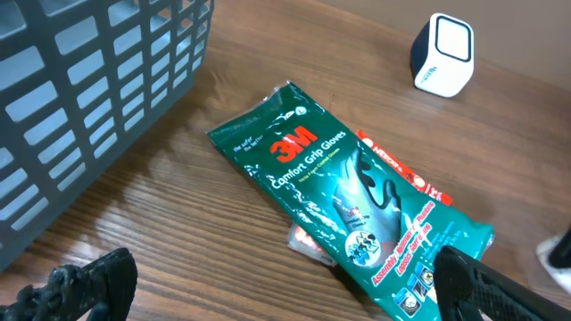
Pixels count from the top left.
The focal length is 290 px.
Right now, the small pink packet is 7in from the gripper tips.
